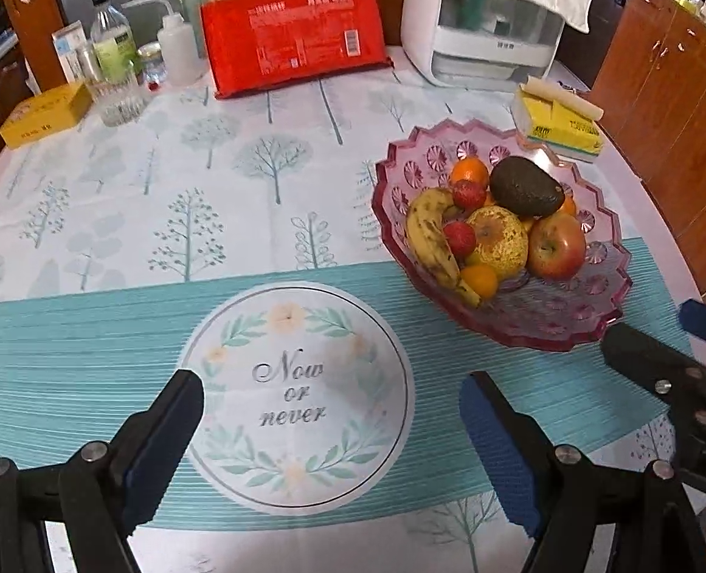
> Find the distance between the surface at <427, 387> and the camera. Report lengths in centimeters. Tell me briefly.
Looking through the camera, the surface at <427, 387> is about 30.7 centimeters away.
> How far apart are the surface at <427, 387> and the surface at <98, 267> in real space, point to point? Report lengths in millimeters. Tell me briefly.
The distance of the surface at <427, 387> from the surface at <98, 267> is about 358 millimeters.
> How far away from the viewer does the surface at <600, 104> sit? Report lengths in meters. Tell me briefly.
The surface at <600, 104> sits 1.710 meters from the camera.
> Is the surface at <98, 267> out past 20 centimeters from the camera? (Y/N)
Y
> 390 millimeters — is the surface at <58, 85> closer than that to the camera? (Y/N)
N
